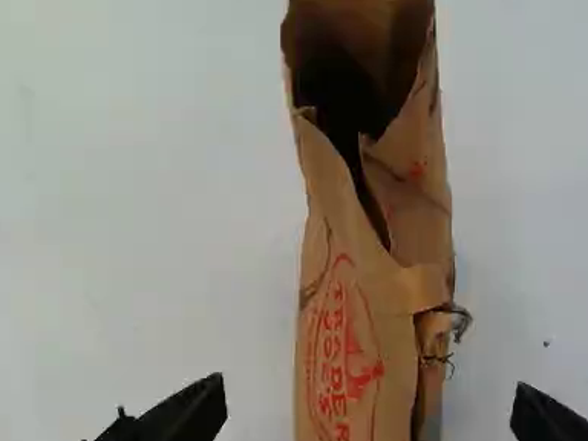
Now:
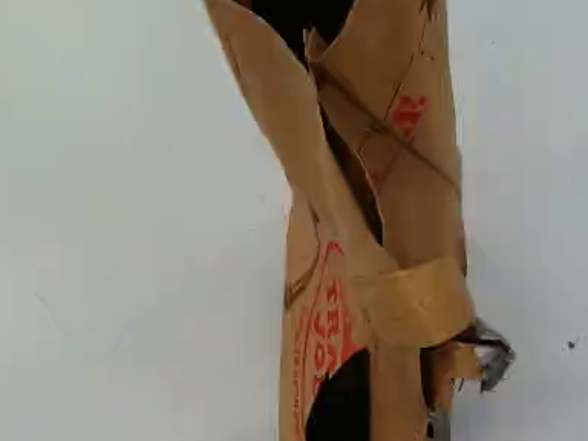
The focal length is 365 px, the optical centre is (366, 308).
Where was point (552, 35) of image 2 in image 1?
[529, 82]
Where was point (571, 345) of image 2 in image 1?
[546, 344]
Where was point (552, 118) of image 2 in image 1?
[529, 151]
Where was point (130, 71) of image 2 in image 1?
[174, 107]
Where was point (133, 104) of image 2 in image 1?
[176, 135]
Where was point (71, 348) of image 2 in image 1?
[115, 341]
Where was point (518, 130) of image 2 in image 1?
[500, 161]
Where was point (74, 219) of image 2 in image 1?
[122, 231]
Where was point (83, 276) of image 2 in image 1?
[128, 279]
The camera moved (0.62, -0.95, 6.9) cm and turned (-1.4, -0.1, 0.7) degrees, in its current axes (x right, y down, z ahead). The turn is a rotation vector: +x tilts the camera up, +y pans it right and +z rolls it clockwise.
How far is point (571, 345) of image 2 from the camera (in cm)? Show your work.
Same point in image 1: (546, 344)
Lens distortion: small
Corrected for the turn = (546, 344) rotated by (1.4, 0.1, -0.7) degrees = (547, 333)
Parallax in x = 547 - 571 = -24 px
Pixels from centre = 547 - 366 = 181 px
Depth = (focal length × move right - pixels from centre × move ahead) / parallax = (365 × 0.62 - 181 × 6.9) / (-24) = (226.3 - 1248.9) / (-24) = -1022.6 / (-24) = 42.6 cm
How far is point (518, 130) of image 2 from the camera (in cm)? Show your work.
Same point in image 1: (500, 161)
Lens distortion: small
Corrected for the turn = (500, 161) rotated by (1.4, 0.1, -0.7) degrees = (500, 149)
Parallax in y = 149 - 130 = 19 px
Pixels from centre = 149 - 308 = -159 px
Depth = (focal length × move down - pixels from centre × move ahead) / parallax = (365 × (-0.95) - (-159) × 6.9) / 19 = (-346.75 - (-1097.1)) / 19 = 750.35 / 19 = 39.5 cm
